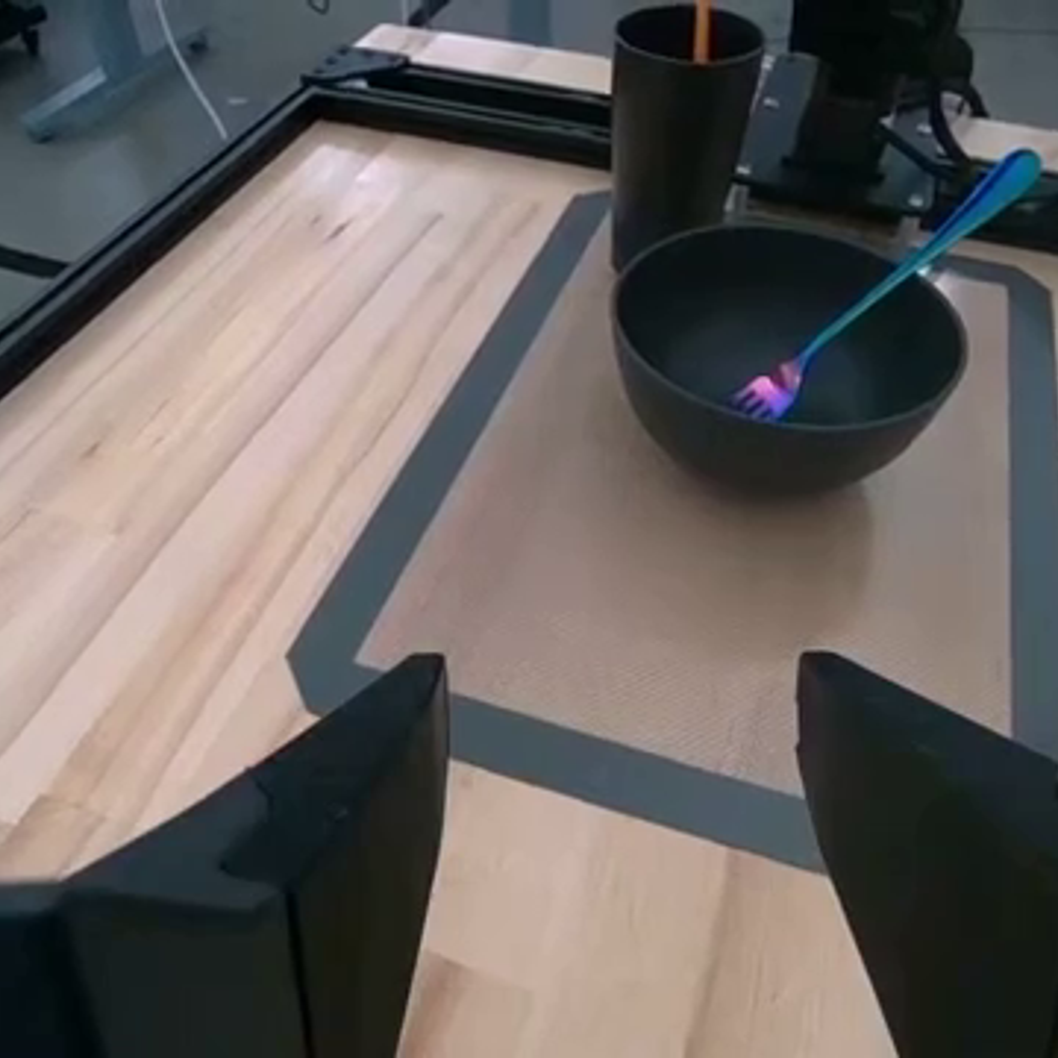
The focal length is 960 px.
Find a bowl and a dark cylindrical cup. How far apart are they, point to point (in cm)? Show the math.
Bowl: pixel (727, 295), depth ≈ 46.6 cm
Dark cylindrical cup: pixel (683, 101), depth ≈ 46.0 cm
Difference in the image plane ≈ 9.6 cm
Depth difference = 46.6 − 46.0 = 0.6 cm
Total distance = √(difference in the image plane² + depth difference²) = √(9.6² + 0.6²) = 9.6 cm
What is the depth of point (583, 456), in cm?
45.1
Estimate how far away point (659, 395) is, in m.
0.377
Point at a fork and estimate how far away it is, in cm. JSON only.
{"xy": [988, 201], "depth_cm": 40.6}
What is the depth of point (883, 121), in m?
0.582
